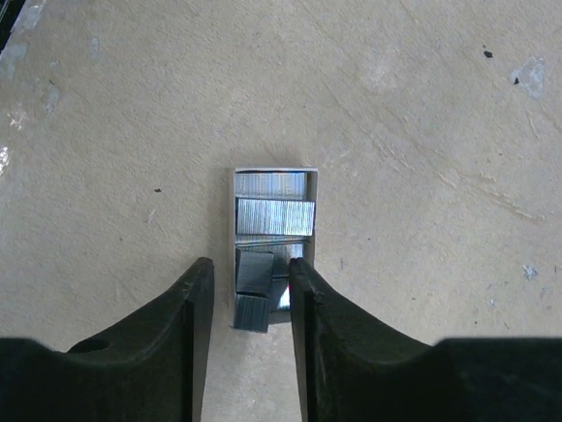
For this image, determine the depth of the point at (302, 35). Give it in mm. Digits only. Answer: 154
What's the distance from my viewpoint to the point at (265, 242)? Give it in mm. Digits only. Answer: 147
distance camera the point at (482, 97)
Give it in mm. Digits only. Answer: 178
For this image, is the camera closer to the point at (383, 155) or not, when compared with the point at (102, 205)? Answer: nope
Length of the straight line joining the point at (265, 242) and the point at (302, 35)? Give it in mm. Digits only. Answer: 76
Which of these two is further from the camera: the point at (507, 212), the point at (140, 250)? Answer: point at (507, 212)
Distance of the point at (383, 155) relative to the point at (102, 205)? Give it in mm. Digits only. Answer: 107
